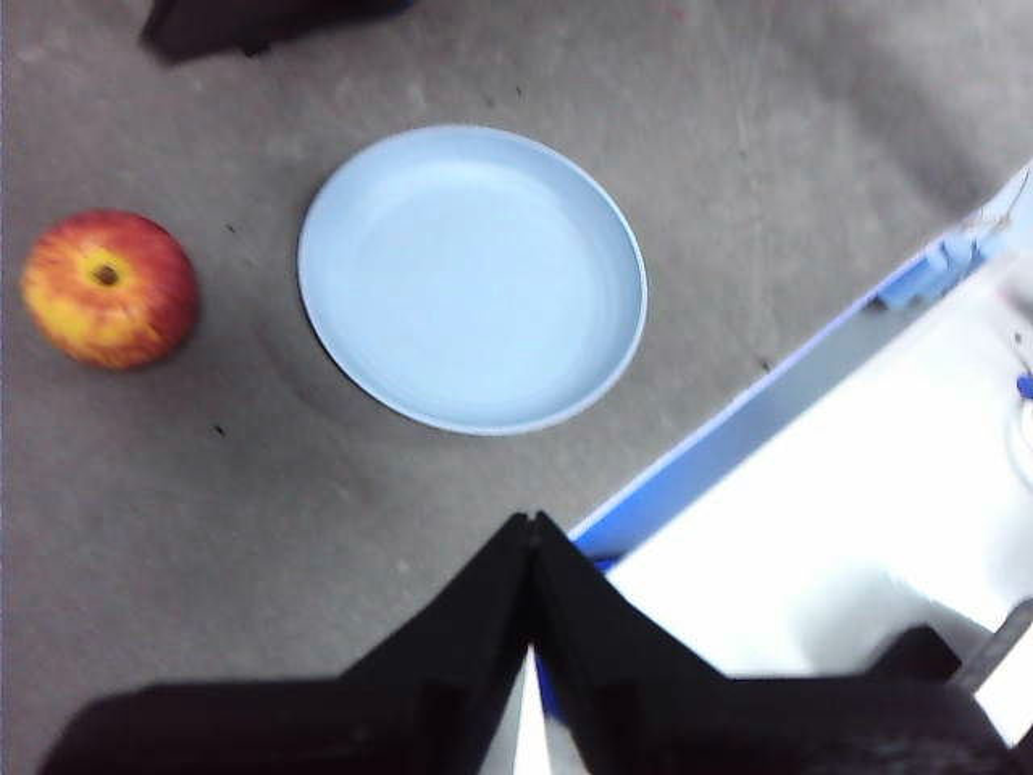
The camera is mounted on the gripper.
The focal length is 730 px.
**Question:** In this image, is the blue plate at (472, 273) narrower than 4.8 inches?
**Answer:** no

